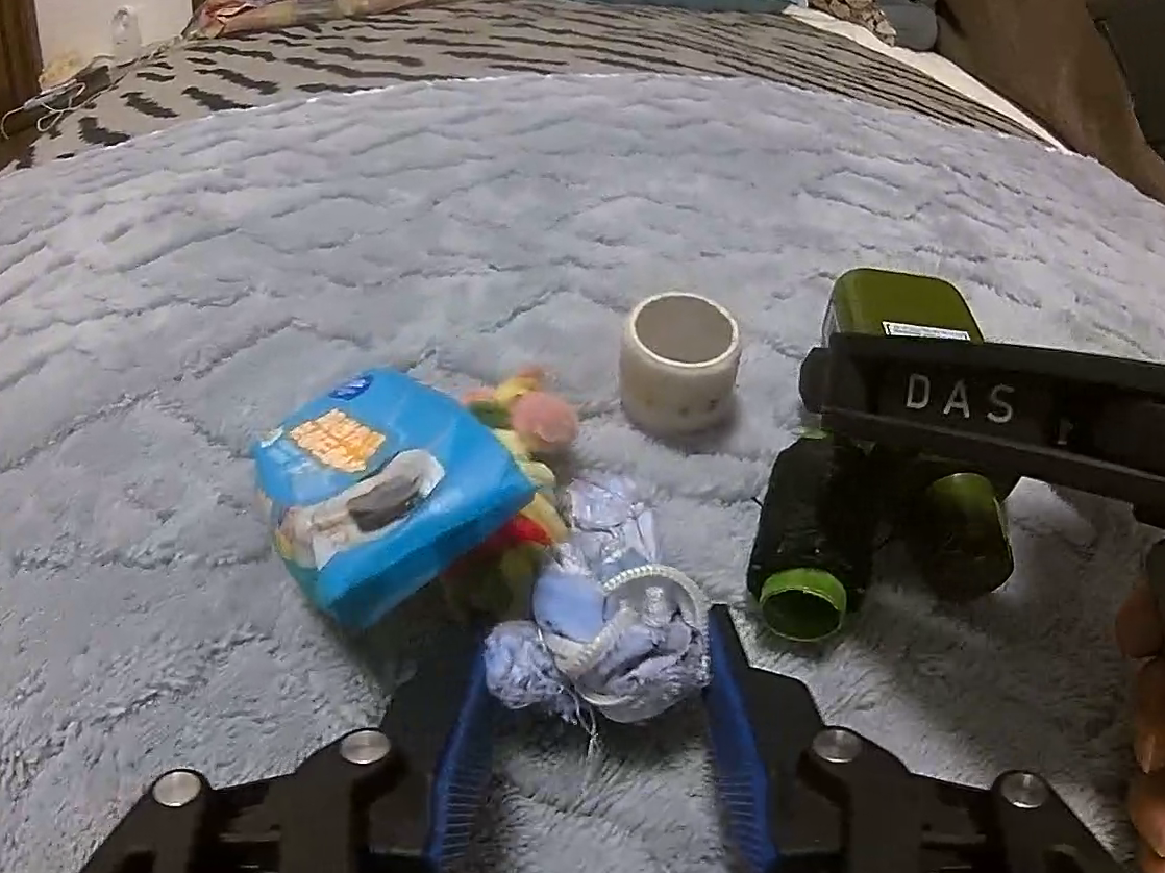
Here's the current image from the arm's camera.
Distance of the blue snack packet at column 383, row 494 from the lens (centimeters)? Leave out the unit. 10
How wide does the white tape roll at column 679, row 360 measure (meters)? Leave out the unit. 0.03
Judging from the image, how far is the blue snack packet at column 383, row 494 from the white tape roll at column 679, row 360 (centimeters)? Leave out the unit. 9
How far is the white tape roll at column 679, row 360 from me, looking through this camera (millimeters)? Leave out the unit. 170
